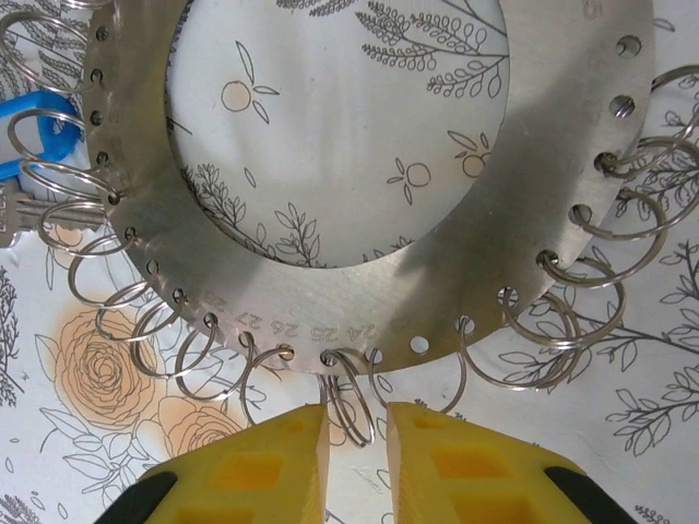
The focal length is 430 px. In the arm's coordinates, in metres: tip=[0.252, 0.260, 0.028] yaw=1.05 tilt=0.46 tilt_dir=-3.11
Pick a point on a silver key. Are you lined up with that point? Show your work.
Silver key: at (20, 210)
Going straight down, the gripper lands at: (373, 397)
Gap right in the picture ≈ -0.109 m
Gap up in the picture ≈ 0.052 m
Picture right, in the arm's axes = (cos(yaw), sin(yaw)) = (cos(1.05), sin(1.05)) = (0.498, 0.867)
Picture up, in the arm's axes = (-sin(yaw), cos(yaw)) = (-0.867, 0.498)
Move = gap right × picture right + gap up × picture up = -0.109 × (0.498, 0.867) + 0.052 × (-0.867, 0.498) = (-0.099, -0.069) m
New position = tip + move = (0.252, 0.260) + (-0.099, -0.069) = (0.153, 0.191) m
Length of the move = √((-0.099)² + (-0.069)²) = 0.121 m
Lined up (within 0.02 m)? 0.121 ≥ 0.02, so no
